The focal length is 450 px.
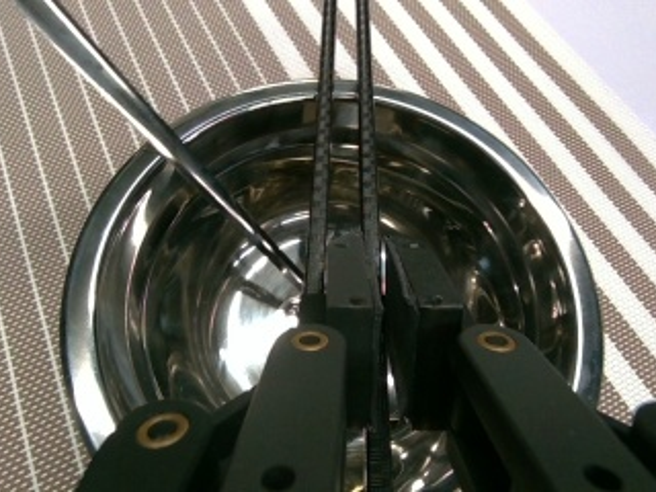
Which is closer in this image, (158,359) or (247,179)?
(158,359)

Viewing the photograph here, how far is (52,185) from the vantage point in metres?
0.180

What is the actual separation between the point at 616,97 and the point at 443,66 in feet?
0.298

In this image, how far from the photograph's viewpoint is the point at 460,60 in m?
0.228

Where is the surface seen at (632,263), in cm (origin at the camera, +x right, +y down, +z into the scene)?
(12.8, 0.7, 18.3)

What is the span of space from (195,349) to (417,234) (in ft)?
0.283

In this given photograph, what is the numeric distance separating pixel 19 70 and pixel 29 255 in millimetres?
97

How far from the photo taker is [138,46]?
8.53 inches

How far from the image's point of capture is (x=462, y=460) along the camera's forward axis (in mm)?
72

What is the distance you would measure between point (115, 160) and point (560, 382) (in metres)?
0.183

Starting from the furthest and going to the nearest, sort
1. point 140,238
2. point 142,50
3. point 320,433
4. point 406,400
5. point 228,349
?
1. point 142,50
2. point 228,349
3. point 140,238
4. point 406,400
5. point 320,433

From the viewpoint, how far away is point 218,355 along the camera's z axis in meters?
0.147

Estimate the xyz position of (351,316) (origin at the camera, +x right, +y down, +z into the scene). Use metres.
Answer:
(0.004, 0.012, 0.077)

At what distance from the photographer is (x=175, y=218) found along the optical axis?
13.5cm

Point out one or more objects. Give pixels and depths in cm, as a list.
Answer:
- silver rod [156, 144]: 12.6 cm
- steel bowl [517, 175]: 13.5 cm

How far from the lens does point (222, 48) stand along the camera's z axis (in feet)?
0.721

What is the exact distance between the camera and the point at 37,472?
0.137m

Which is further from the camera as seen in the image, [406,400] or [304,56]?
[304,56]
